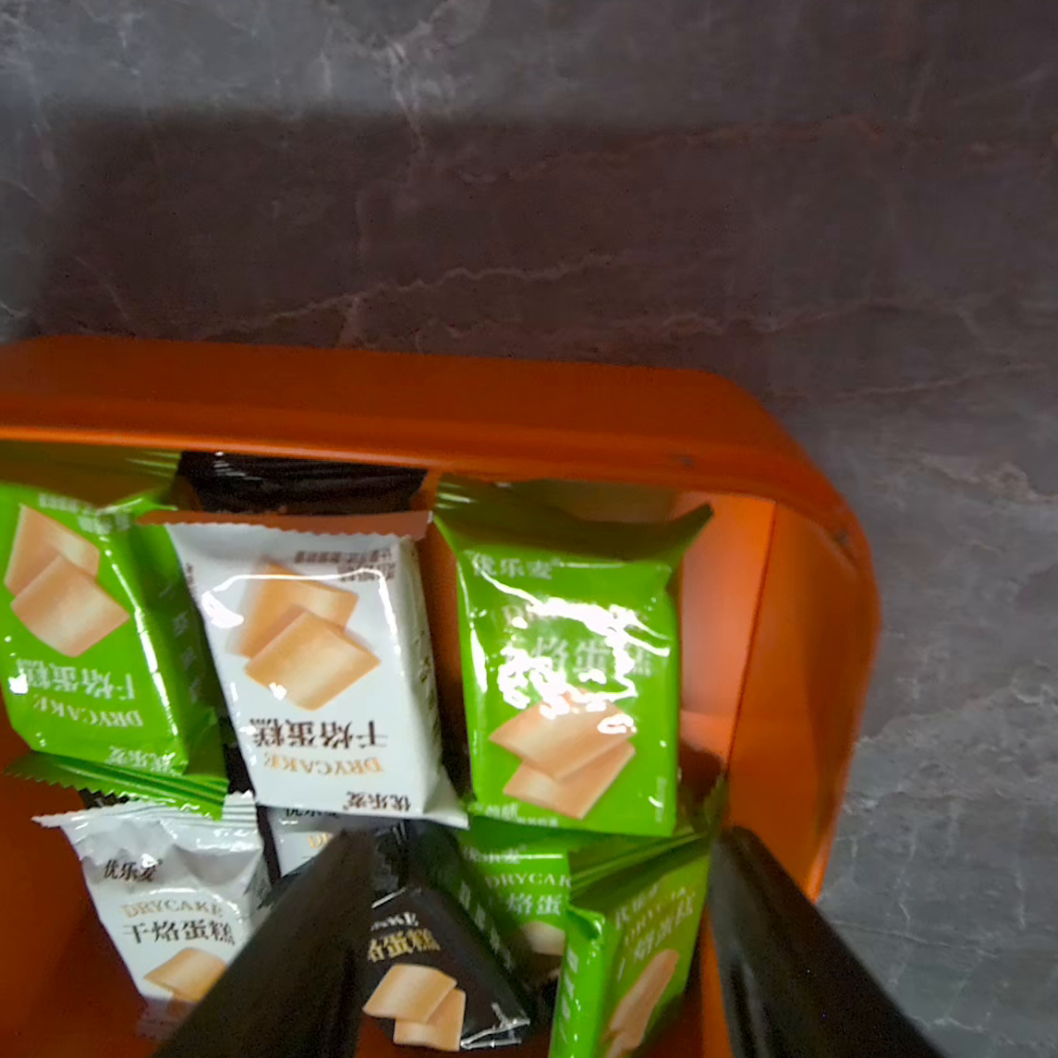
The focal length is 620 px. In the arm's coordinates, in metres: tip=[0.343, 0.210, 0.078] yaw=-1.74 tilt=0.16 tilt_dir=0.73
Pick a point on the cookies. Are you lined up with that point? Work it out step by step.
Cookies: pixel (321, 645)
Going straight down, the gripper lands at: (558, 719)
Gap right in the image ~ -0.048 m
Gap up in the image ~ 0.014 m
Image right, in the arm's axes = (cos(yaw), sin(yaw)) = (cos(-1.74), sin(-1.74)) = (-0.168, -0.986)
Image up, in the arm's axes = (-sin(yaw), cos(yaw)) = (0.986, -0.168)
Move = gap right * image right + gap up * image up = -0.048 * (-0.168, -0.986) + 0.014 * (0.986, -0.168) = (0.022, 0.045) m
New position = tip + move = (0.343, 0.210) + (0.022, 0.045) = (0.365, 0.255) m
Distance to move = sqrt(0.022**2 + 0.045**2) = 0.050 m
Lined up (within 0.02 m)? 0.050 >= 0.02, so no
